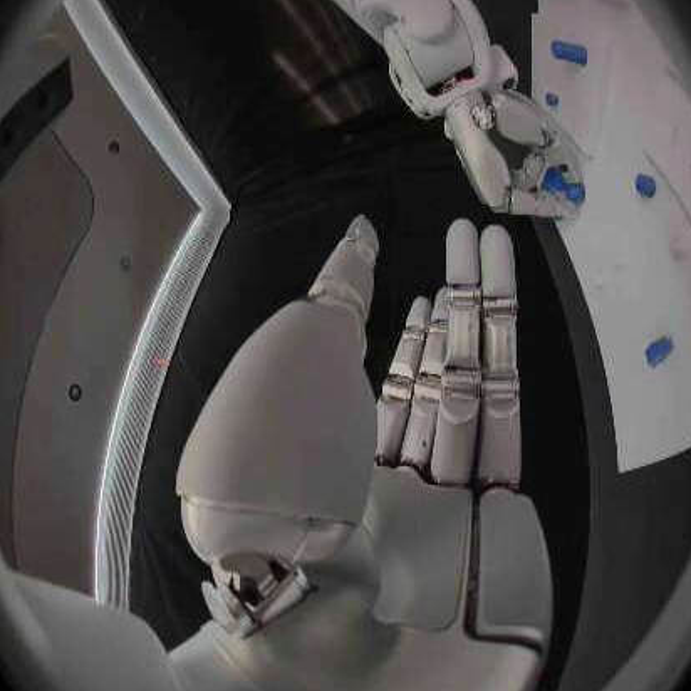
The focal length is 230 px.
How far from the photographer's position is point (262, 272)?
118.1cm

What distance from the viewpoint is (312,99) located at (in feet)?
3.337

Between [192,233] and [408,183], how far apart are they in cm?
151.3

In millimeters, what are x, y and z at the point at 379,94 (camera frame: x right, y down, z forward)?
(181, -1095, 933)

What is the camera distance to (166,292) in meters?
1.249

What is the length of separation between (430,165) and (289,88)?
0.894 meters

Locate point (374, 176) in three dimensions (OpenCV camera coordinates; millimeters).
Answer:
(158, -740, 1104)

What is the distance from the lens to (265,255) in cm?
122.6

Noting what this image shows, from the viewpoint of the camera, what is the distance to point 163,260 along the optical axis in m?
1.226

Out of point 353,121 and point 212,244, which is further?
point 212,244

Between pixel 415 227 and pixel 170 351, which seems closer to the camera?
pixel 415 227

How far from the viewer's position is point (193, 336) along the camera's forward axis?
49.06 inches

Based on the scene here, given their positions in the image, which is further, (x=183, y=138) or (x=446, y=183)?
(x=183, y=138)

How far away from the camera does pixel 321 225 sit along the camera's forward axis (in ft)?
3.674

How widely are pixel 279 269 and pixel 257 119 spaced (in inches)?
35.15

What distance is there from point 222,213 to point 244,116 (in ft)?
2.253

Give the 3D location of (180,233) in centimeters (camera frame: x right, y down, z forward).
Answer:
(-120.7, -63.4, 131.9)

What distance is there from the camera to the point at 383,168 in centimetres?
110.6

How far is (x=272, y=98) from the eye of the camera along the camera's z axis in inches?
39.92

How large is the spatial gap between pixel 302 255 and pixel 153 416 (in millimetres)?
1261

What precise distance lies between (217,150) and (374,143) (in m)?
1.202
